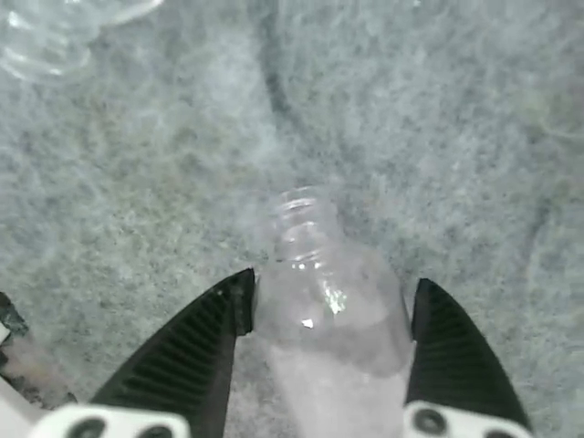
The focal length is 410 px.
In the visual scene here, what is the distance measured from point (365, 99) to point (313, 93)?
0.01 metres

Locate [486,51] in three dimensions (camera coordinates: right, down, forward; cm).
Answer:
(4.4, -4.0, 9.8)

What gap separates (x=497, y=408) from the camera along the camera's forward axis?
0.08 meters

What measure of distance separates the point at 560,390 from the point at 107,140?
172mm

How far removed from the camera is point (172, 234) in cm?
13.0

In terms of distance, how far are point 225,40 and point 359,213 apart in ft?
0.19

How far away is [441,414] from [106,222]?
0.11m

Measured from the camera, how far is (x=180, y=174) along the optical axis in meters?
0.12

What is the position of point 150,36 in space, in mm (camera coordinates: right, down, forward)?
(-38, -46, 103)

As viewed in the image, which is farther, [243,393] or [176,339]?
[243,393]

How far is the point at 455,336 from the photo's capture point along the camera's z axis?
101 mm

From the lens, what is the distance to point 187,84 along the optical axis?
108mm

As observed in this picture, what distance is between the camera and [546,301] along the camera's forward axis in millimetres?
129

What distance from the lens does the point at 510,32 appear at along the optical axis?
9.6 cm

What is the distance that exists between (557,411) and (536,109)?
0.378 ft

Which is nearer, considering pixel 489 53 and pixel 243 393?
pixel 489 53

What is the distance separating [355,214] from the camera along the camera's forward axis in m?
0.12

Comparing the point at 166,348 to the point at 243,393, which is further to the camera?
the point at 243,393

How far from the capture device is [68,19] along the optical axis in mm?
103

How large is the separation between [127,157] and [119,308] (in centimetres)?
5.9

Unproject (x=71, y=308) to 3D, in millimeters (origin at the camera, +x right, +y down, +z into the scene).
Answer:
(-82, 32, 149)
